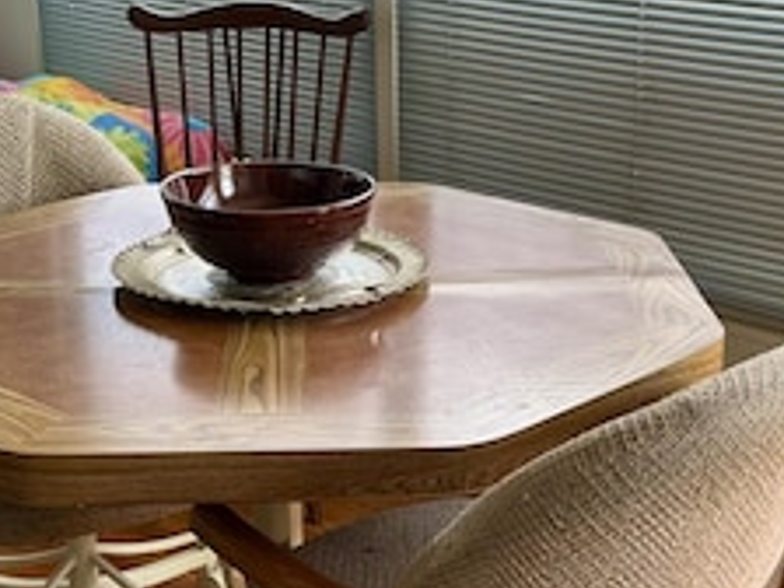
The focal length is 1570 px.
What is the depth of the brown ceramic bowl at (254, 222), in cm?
184.1
